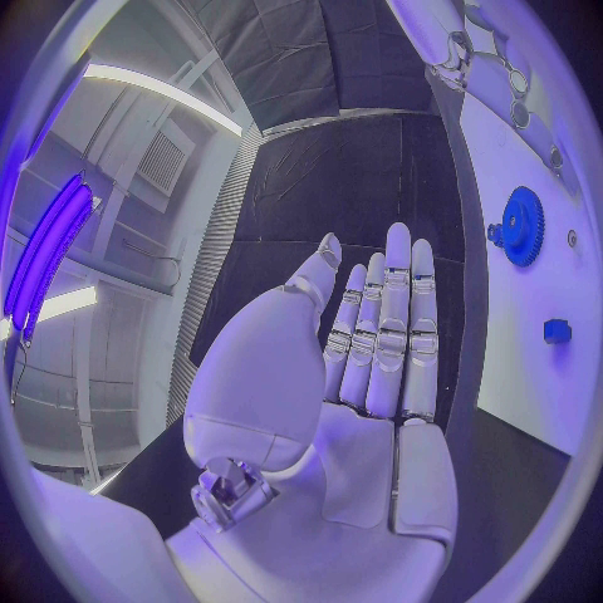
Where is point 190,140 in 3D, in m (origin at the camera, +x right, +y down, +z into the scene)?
(-1.366, -1.584, 1.395)

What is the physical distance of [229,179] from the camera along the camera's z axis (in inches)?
52.19

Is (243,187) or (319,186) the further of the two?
(243,187)

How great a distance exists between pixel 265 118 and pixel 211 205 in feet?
2.64

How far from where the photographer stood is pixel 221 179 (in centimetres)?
140.0

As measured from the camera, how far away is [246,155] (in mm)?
1272

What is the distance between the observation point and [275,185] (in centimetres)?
99.9

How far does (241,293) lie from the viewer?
3.151 feet

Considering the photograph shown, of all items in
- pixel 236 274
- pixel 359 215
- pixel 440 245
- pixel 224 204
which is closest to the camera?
pixel 440 245

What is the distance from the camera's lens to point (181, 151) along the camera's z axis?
1.36 meters

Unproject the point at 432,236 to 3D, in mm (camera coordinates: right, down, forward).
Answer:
(538, -226, 565)

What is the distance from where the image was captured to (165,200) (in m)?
1.42

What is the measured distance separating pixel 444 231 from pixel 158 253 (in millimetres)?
2396

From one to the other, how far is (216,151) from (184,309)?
4.891 feet

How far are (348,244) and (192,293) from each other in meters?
1.28

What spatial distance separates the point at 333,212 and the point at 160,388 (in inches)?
80.44

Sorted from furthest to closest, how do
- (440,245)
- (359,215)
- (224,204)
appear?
(224,204) → (359,215) → (440,245)

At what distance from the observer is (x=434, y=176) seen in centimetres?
57.2

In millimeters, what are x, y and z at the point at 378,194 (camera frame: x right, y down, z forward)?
(353, -417, 689)

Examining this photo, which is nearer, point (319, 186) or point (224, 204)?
point (319, 186)

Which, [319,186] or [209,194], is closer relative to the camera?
[319,186]

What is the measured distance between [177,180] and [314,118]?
1663 millimetres

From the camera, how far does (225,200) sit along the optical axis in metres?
1.27
